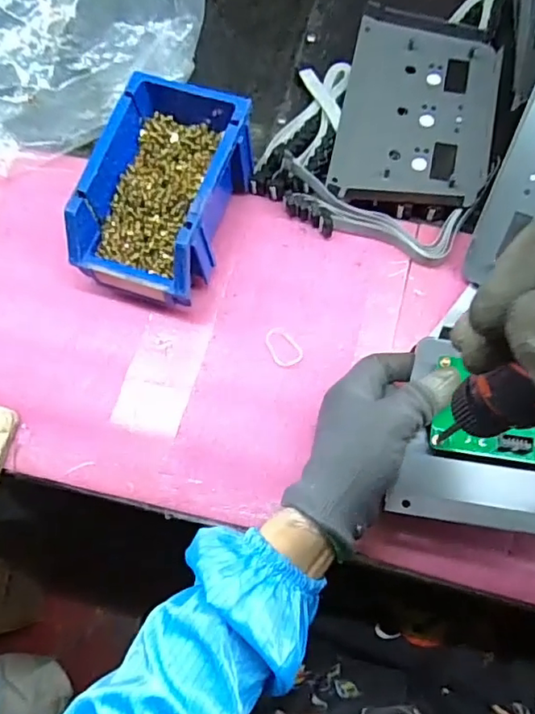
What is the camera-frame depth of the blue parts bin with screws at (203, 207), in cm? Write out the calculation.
Opposite edges: (203, 87), (115, 288)
Physical span parallel to the image plane ≈ 17.7 cm
Span in the image = sqrt((203 - 115)^2 + (288 - 87)^2) = 219 px
Focal length ≈ 550 px
Depth = focal length * physical span / span in the image = 550 * 17.7 / 219 = 44.5 cm
